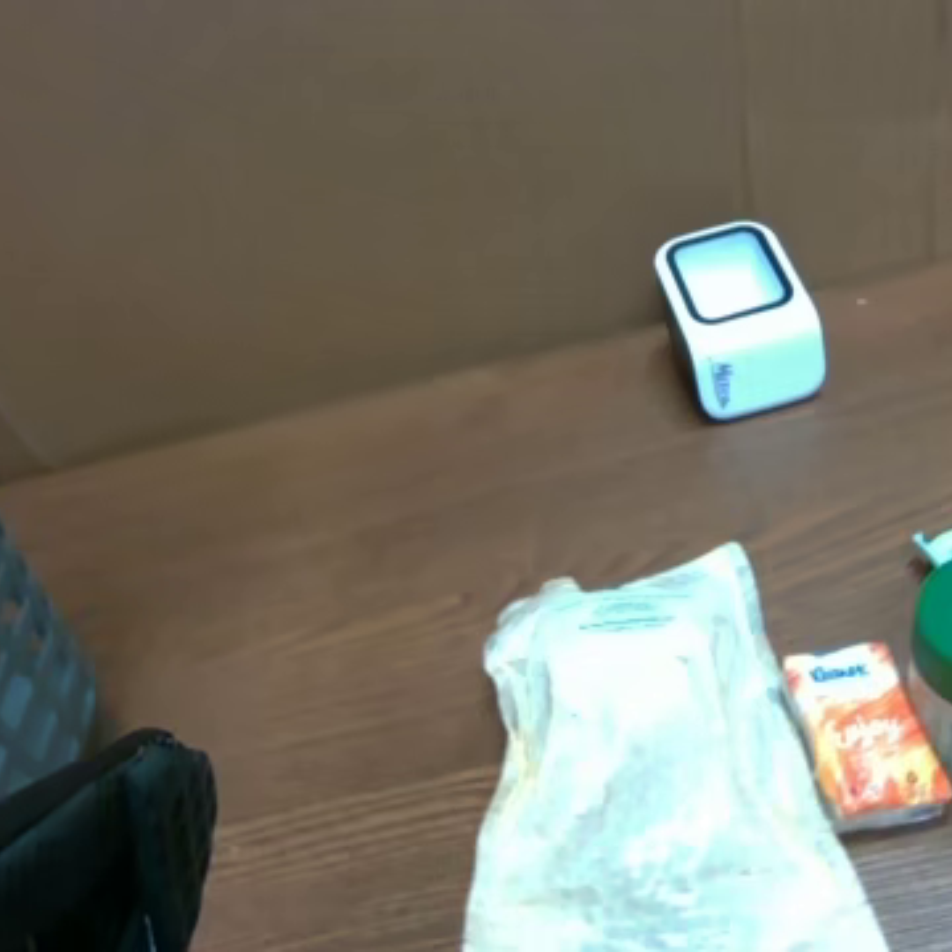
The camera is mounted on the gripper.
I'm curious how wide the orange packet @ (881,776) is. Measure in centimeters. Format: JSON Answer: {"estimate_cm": 4.5}
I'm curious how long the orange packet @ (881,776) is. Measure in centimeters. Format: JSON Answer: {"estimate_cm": 7.8}
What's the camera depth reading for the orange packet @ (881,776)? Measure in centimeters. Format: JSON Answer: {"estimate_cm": 35.2}
